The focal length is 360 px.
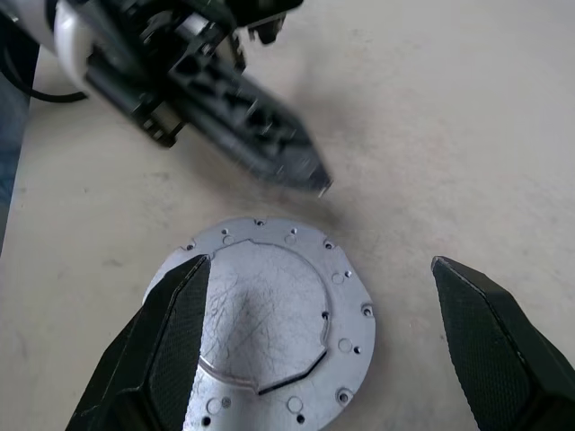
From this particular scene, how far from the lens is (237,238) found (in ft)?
0.441

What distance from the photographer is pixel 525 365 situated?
0.064 m

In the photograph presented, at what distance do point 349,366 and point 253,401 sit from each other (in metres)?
0.033

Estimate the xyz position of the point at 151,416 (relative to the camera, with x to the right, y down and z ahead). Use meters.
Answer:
(-0.023, 0.035, 0.062)

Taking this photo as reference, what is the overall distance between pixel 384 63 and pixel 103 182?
0.740ft

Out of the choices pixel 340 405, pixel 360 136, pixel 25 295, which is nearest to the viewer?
pixel 340 405

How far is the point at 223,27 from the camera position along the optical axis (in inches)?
5.23

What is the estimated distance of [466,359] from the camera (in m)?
0.083

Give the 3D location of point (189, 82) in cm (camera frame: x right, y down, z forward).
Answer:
(-3.3, -4.6, 12.3)

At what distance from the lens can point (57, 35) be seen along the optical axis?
12.6cm

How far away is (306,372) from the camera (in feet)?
0.379

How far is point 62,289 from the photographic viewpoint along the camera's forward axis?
17.0 centimetres

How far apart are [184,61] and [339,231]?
114 millimetres

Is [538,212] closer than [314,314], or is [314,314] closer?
[314,314]

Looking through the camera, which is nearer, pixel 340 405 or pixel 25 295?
pixel 340 405

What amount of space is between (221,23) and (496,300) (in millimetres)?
127

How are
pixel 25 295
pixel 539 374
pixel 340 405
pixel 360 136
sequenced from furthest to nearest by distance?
pixel 360 136
pixel 25 295
pixel 340 405
pixel 539 374

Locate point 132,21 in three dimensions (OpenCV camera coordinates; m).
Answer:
(-0.049, -0.063, 0.115)

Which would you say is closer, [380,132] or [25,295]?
[25,295]

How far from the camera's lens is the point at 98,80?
12.6 centimetres

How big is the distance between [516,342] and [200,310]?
71 mm

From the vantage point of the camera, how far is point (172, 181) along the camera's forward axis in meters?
0.208

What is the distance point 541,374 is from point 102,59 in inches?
5.90
